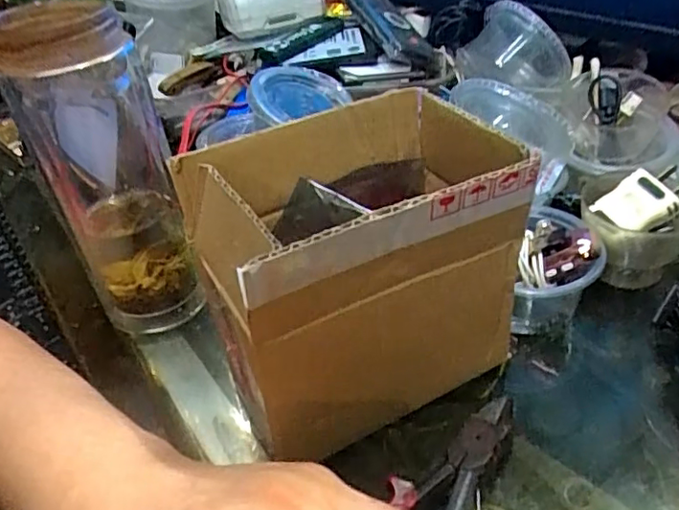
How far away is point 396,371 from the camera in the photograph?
0.842ft

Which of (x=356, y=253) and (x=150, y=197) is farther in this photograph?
(x=150, y=197)

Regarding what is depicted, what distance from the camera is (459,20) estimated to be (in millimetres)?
485

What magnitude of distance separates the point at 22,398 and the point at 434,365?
0.187 m

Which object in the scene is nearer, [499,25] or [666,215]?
[666,215]

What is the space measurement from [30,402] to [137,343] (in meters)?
0.094

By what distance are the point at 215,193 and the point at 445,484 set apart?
0.506ft

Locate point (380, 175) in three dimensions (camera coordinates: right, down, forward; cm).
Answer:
(2.1, -4.0, 29.4)

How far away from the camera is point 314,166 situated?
277 millimetres

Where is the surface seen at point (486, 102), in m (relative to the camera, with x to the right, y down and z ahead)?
(0.091, -0.094, 0.354)

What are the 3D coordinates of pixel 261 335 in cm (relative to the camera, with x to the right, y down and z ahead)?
(-2.8, 2.9, 20.8)

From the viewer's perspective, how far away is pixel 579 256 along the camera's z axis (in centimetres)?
30.0

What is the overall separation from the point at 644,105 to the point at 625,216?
96 millimetres

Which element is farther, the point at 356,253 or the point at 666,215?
the point at 666,215

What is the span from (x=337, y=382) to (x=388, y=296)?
0.045 meters

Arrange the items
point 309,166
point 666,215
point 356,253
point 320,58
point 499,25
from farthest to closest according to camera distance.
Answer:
point 320,58 > point 499,25 > point 666,215 > point 309,166 > point 356,253

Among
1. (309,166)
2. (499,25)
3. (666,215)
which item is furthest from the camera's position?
(499,25)

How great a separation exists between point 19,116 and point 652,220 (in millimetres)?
337

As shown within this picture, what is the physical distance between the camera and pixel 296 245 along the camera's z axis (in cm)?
19.0

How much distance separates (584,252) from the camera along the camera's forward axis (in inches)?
11.78

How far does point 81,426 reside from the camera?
24.9cm

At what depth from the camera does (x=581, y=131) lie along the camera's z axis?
1.264ft

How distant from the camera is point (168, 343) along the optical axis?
351 mm
